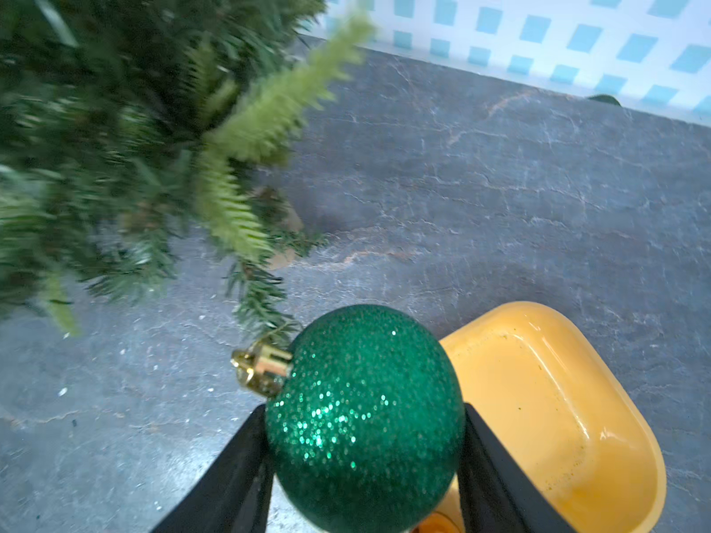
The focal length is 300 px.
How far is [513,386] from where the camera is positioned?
297 mm

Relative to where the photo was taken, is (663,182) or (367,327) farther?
(663,182)

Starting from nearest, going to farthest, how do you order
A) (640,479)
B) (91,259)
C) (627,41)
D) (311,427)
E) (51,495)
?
1. (311,427)
2. (91,259)
3. (640,479)
4. (51,495)
5. (627,41)

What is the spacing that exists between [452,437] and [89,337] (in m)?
0.447

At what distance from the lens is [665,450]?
0.878 ft

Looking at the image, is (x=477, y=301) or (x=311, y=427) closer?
(x=311, y=427)

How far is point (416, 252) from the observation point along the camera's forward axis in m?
0.348

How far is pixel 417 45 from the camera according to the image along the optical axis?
459 millimetres

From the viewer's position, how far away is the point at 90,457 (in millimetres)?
326

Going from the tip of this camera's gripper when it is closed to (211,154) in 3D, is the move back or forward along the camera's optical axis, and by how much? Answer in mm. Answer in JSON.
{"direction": "forward", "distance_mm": 35}

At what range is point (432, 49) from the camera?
45.4cm

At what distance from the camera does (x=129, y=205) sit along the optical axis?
137mm

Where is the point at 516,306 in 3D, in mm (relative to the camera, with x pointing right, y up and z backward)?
(144, -33, -262)

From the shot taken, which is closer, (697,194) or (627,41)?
(697,194)

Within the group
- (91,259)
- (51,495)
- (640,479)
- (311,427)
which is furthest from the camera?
(51,495)

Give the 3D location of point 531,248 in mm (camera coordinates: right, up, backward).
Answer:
(202, 20, -333)

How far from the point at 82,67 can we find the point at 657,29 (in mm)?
539

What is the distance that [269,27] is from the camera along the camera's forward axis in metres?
0.156

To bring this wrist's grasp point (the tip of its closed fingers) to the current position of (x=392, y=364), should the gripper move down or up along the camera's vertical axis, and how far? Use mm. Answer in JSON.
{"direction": "up", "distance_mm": 25}

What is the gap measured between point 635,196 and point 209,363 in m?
0.522

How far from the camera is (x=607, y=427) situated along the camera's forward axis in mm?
258

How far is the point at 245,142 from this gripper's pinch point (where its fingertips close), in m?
0.112

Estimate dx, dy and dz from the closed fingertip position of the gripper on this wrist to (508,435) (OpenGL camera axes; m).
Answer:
(0.144, -0.104, -0.189)

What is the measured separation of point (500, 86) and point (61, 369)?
0.641 m

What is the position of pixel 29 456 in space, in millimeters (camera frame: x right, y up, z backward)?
(-343, -187, -334)

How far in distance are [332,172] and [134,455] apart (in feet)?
1.194

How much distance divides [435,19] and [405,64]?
0.224 feet
